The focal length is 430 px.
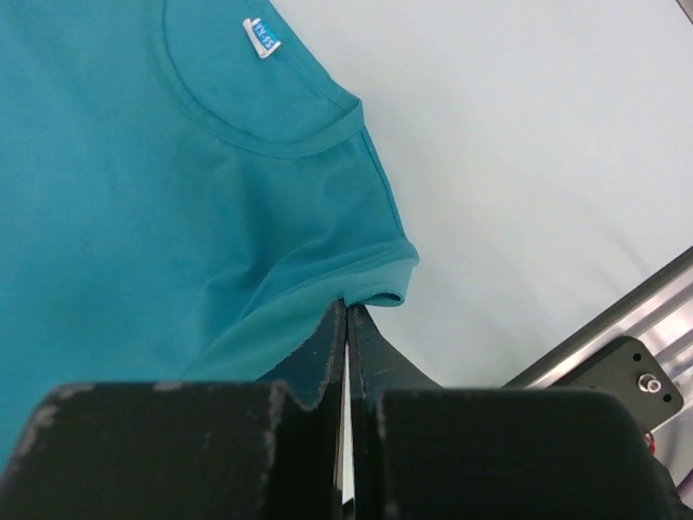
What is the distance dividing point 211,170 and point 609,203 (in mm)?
284

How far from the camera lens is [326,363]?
91 millimetres

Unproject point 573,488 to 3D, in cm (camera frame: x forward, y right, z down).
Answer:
(3.0, 1.6, 1.6)

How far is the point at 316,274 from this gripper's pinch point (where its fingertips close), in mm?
145

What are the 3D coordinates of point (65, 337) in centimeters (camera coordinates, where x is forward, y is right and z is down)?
(31.3, -21.4, 5.5)

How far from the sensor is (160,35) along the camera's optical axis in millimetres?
290

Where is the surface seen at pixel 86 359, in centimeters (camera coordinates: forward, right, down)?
(31.4, -19.9, 7.2)

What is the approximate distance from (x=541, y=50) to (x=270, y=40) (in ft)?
0.617

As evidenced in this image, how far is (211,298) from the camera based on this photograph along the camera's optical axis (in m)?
0.301

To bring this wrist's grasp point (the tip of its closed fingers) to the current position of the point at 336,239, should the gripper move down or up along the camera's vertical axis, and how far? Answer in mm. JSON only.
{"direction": "up", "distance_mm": 33}

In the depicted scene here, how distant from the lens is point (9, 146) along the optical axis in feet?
0.970

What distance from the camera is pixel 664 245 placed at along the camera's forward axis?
1.005ft

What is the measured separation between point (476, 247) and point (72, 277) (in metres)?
0.296

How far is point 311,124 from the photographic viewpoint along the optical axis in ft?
0.961

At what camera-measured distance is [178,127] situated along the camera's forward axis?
288mm

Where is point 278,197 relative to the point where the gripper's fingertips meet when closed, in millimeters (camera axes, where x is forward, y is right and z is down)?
(146, -49, -63)

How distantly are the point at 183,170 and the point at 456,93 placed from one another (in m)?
0.197

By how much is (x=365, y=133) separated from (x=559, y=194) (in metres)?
0.146

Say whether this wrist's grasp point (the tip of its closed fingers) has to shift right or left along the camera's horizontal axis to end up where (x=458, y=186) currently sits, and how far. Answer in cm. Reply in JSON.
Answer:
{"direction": "right", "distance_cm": 7.8}

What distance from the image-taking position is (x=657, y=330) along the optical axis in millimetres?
312

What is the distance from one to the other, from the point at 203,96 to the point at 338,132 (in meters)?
0.095

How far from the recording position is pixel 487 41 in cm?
29.1
